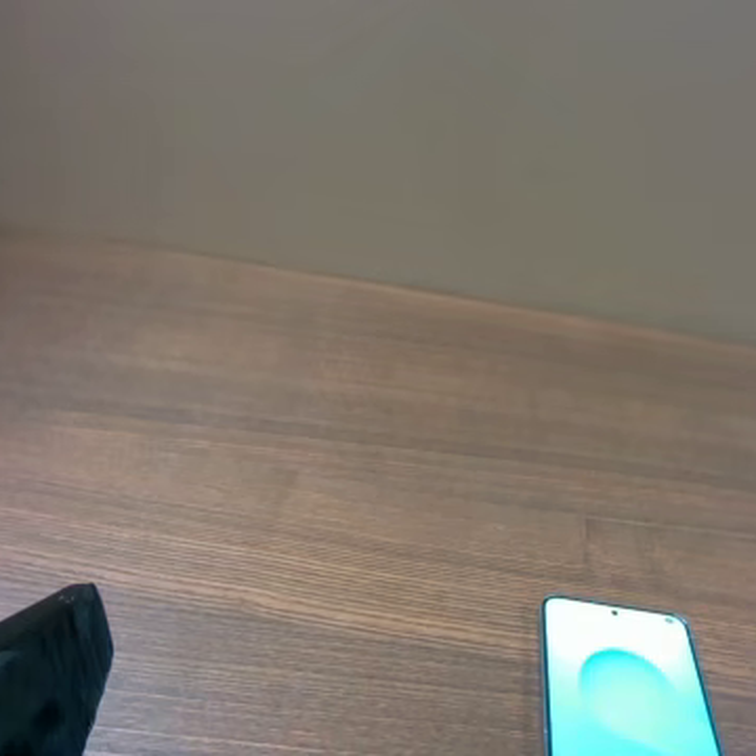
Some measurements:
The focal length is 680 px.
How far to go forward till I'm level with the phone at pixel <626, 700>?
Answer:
121 mm
